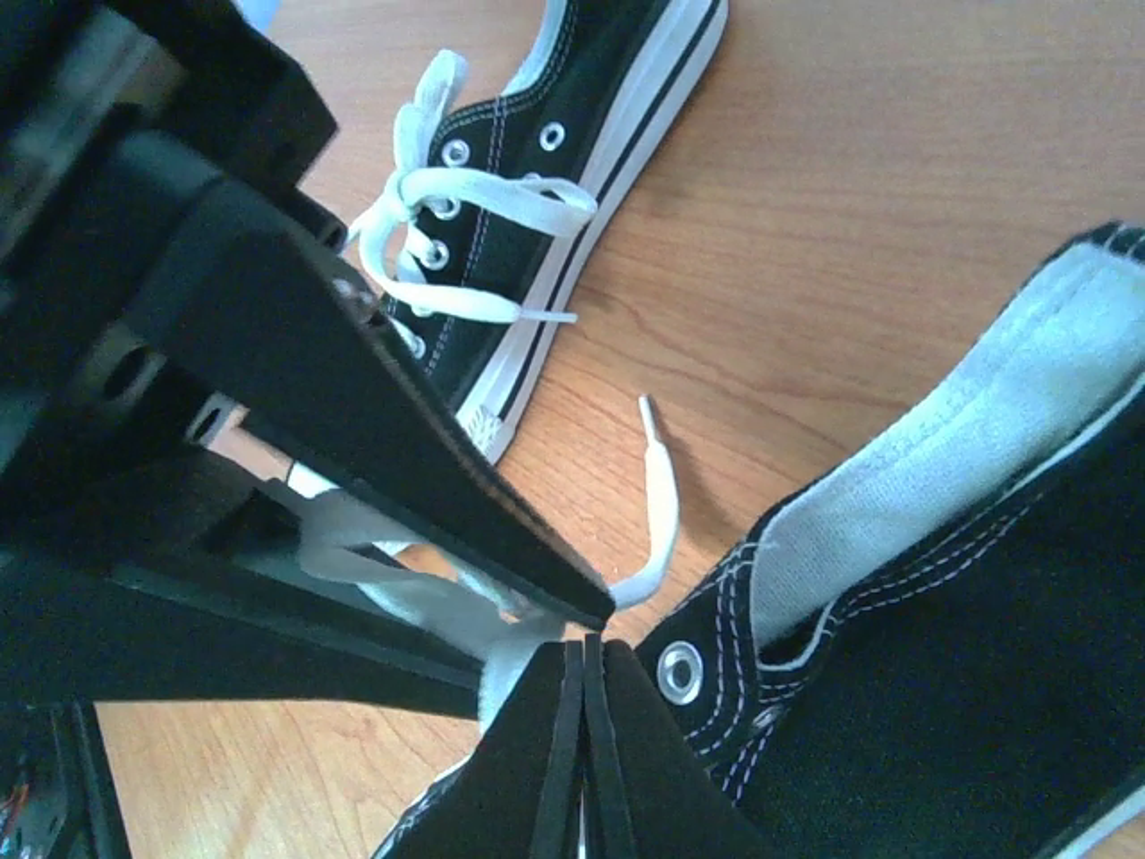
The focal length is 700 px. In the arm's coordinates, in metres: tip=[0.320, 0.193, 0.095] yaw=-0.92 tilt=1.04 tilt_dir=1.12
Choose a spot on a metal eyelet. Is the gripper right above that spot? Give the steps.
Metal eyelet: pixel (682, 666)
Spot straight below the gripper: (678, 688)
Gap right in the picture: about 0.002 m
Gap up in the picture: about 0.004 m
Picture right, in the arm's axes = (cos(yaw), sin(yaw)) = (cos(-0.92), sin(-0.92)) = (0.606, -0.796)
Picture up, in the arm's axes = (-sin(yaw), cos(yaw)) = (0.796, 0.606)
Move = gap right * picture right + gap up * picture up = 0.002 * (0.606, -0.796) + 0.004 * (0.796, 0.606) = (0.004, 0.001) m
New position = tip + move = (0.320, 0.193) + (0.004, 0.001) = (0.324, 0.194) m
Length of the move = sqrt(0.004^2 + 0.001^2) = 0.004 m
Lined up (within 0.02 m)? 0.004 < 0.02, so yes
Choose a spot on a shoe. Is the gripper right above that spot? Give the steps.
Shoe: pixel (507, 187)
Spot straight below the gripper: (678, 688)
Gap right in the picture: about -0.050 m
Gap up in the picture: about 0.137 m
Picture right, in the arm's axes = (cos(yaw), sin(yaw)) = (cos(-0.92), sin(-0.92)) = (0.606, -0.796)
Picture up, in the arm's axes = (-sin(yaw), cos(yaw)) = (0.796, 0.606)
Move = gap right * picture right + gap up * picture up = -0.050 * (0.606, -0.796) + 0.137 * (0.796, 0.606) = (0.079, 0.123) m
New position = tip + move = (0.320, 0.193) + (0.079, 0.123) = (0.399, 0.316) m
Length of the move = sqrt(0.079^2 + 0.123^2) = 0.146 m
Lined up (within 0.02 m)? 0.146 >= 0.02, so no
